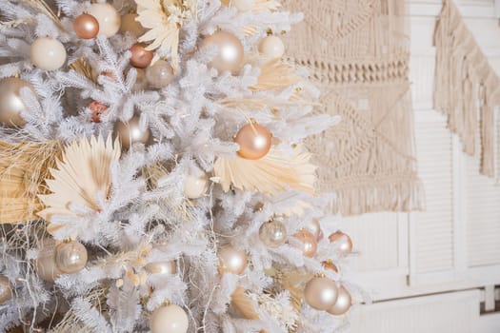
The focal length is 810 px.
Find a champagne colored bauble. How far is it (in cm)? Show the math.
Location: (47, 263)
Edge pixels: (47, 240), (48, 281)
Size in the image = sqrt((48 - 47)**2 + (281 - 240)**2) = 41 px
Physical size ~ 7.9 cm
Distance = focal length * physical size / size in the image = 810 * 7.9 / 41 = 156.1 cm
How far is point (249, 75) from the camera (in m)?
1.656
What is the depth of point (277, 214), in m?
1.769
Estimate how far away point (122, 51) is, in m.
1.657
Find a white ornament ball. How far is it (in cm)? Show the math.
Location: (48, 53)
Edge pixels: (31, 46), (65, 61)
Size in the image = sqrt((65 - 31)**2 + (61 - 46)**2) = 37 px
Physical size ~ 7.1 cm
Distance = focal length * physical size / size in the image = 810 * 7.1 / 37 = 155.4 cm
